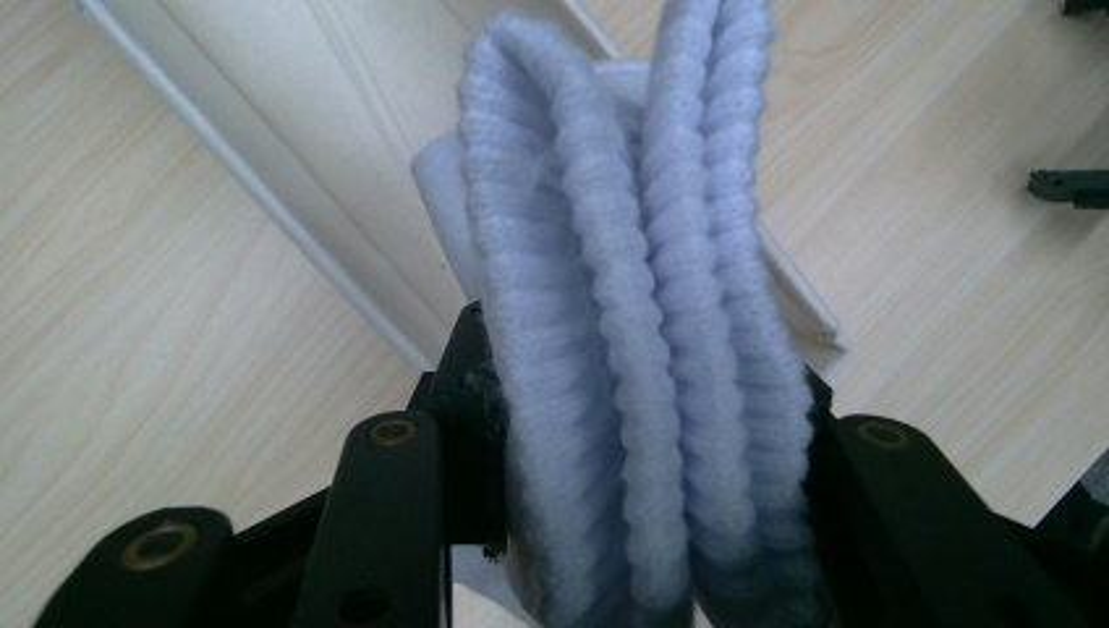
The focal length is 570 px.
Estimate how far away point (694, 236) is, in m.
0.07
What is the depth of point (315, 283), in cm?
25.9
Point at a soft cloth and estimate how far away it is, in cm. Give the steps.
Pixel: (649, 365)
Opposite edges: (491, 336), (772, 308)
Apparent size = sqrt((772 - 491)**2 + (336 - 308)**2) = 282 px
Actual size ~ 3.6 cm
Depth = focal length * actual size / apparent size = 570 * 3.6 / 282 = 7.3 cm
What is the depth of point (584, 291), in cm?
7.7
